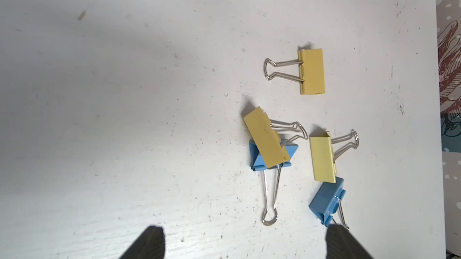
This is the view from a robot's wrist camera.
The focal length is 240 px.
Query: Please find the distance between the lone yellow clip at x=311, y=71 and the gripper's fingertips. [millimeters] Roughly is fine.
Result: 223 mm
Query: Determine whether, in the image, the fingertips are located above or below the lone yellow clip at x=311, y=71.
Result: below
